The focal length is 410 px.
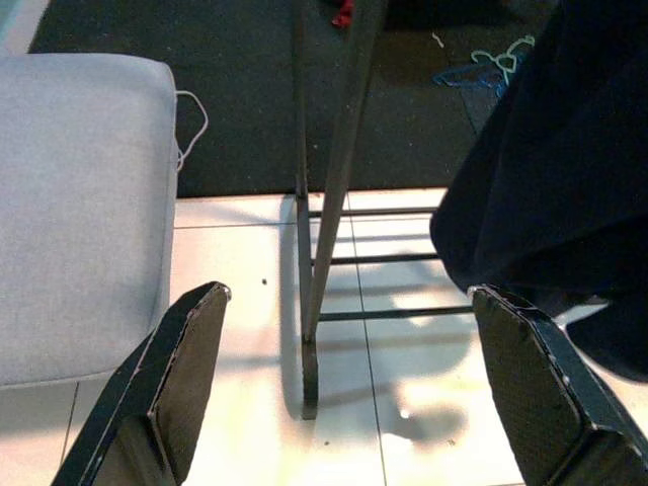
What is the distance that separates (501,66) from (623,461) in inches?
57.70

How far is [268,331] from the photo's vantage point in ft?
2.812

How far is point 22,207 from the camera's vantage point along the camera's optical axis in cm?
55.0

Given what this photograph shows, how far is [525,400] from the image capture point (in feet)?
0.272

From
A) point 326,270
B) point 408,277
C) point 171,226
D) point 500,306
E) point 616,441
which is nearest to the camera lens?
point 616,441

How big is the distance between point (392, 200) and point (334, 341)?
0.394m

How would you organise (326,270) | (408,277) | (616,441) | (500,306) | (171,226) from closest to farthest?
(616,441)
(500,306)
(326,270)
(171,226)
(408,277)

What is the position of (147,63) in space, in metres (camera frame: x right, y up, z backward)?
(-0.314, 0.312, -0.716)

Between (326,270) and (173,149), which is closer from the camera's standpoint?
(326,270)

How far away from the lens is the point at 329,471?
0.732m

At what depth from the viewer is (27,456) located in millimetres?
733

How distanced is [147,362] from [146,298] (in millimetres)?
493

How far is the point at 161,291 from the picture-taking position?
0.563 m

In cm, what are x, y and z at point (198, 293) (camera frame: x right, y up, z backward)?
(-3.1, -1.2, -10.0)

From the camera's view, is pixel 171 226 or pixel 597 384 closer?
pixel 597 384

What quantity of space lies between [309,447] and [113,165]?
579mm

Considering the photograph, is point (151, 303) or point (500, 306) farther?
point (151, 303)

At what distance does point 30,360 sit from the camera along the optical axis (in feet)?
1.566

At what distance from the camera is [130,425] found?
0.066 metres

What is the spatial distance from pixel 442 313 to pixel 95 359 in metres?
0.591

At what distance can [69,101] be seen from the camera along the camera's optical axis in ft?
2.109

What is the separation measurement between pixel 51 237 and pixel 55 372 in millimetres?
171

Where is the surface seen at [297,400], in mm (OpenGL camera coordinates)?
(-58, -304, -794)
